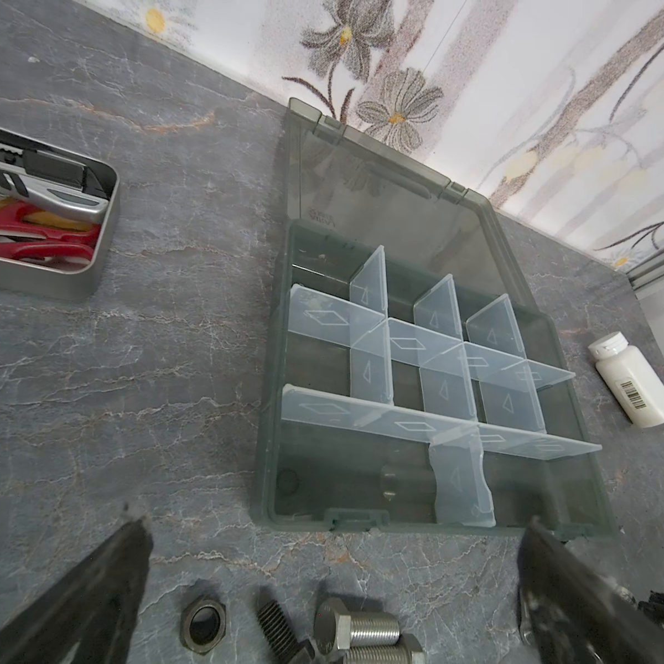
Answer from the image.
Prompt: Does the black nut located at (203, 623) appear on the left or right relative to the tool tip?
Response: left

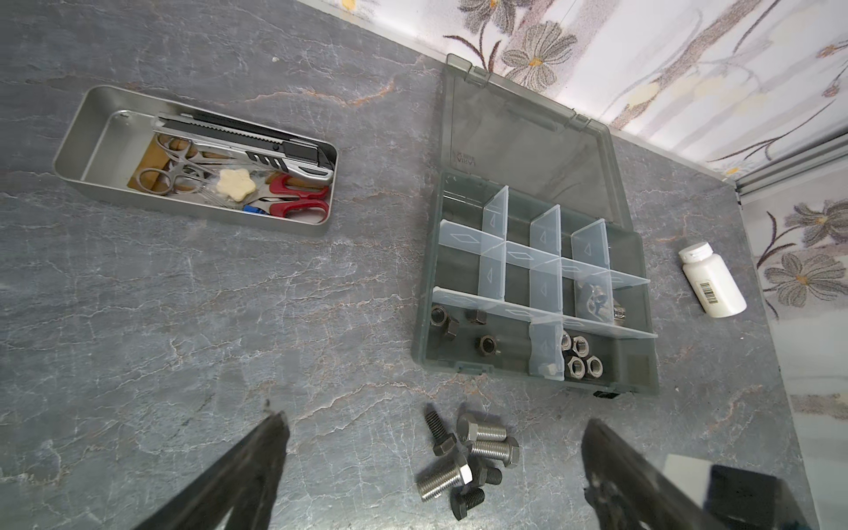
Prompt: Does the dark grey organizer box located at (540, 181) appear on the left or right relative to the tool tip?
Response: right

